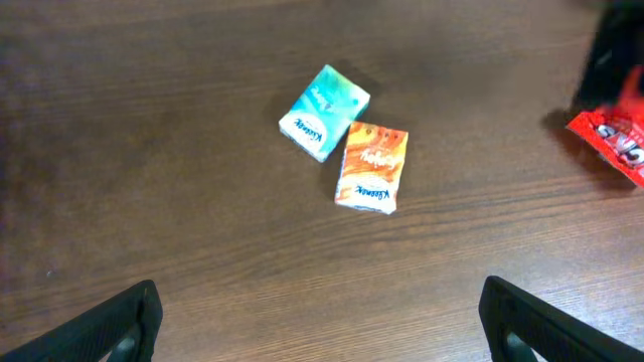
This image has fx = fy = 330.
> fingertips to the red packet located at (609, 126), forward component along the tool axis only, in centimetres? Tell me briefly.
23.7 cm more.
> How far laterally do the gripper fingers have to travel to be aligned with the red packet located at (609, 126), in centimetres? Tell me briefly.
Around 27.9 cm right.
> On which side, left or right, of the fingers is the small orange snack packet located at (376, 144)? Tell me briefly.
Right, as far as I can tell.
